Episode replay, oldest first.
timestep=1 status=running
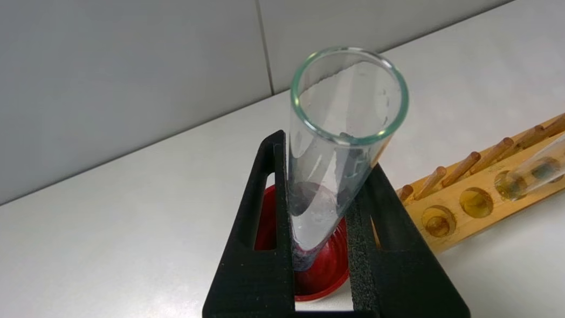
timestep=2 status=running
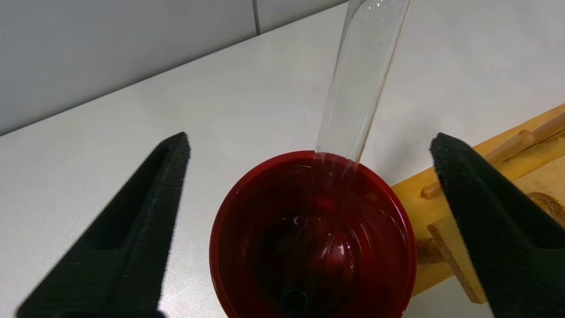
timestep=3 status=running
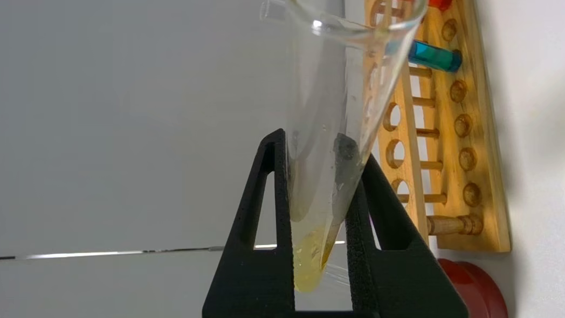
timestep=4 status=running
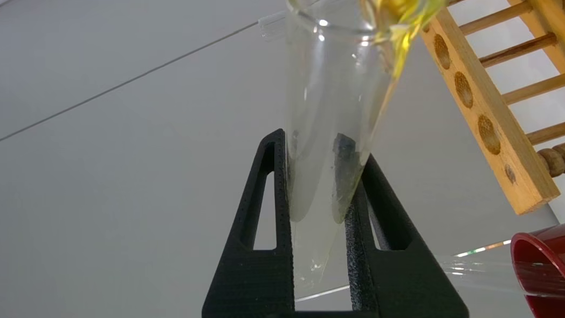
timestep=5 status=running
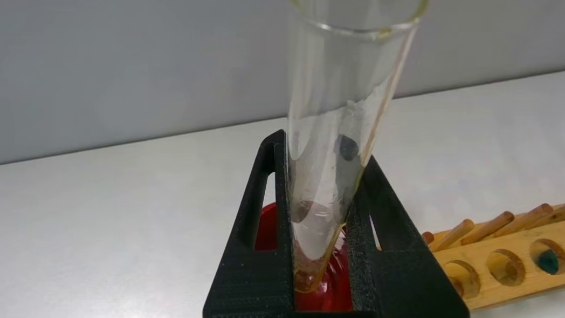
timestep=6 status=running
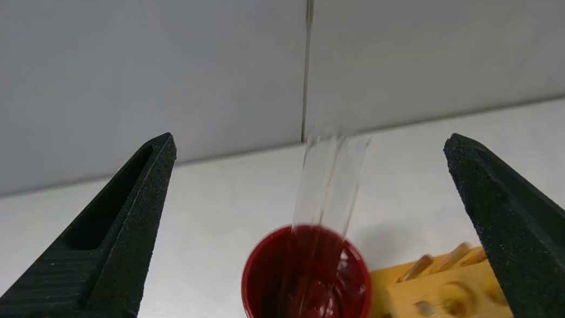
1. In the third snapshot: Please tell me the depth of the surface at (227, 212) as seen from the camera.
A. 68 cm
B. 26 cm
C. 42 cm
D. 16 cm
C.
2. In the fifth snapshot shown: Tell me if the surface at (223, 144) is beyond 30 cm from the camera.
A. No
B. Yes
B.
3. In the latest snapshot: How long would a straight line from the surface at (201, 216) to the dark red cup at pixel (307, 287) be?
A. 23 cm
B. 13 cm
B.
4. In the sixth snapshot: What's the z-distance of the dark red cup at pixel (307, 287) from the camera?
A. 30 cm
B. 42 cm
A.
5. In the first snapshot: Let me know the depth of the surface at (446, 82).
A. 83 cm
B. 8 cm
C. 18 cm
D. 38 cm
D.
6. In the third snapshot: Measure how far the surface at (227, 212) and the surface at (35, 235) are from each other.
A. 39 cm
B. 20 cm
B.
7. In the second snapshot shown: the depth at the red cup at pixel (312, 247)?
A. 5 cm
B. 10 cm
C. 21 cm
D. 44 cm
C.
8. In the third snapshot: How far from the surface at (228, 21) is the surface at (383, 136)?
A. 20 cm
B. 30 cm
B.
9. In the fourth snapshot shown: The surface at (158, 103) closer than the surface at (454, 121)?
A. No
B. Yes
A.
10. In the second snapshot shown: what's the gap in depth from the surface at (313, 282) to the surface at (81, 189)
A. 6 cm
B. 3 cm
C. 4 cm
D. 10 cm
C.
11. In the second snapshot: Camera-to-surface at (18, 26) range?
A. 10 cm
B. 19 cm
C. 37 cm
B.
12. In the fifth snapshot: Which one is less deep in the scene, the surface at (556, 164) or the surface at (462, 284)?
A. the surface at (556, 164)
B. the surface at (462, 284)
B.
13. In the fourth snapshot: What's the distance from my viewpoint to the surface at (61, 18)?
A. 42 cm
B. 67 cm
B.
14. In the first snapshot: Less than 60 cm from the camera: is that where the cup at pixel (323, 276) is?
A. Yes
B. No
A.
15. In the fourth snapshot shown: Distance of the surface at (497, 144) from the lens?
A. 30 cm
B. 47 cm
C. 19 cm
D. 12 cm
C.
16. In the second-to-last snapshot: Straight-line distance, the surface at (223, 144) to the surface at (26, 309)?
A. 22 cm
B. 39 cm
A.
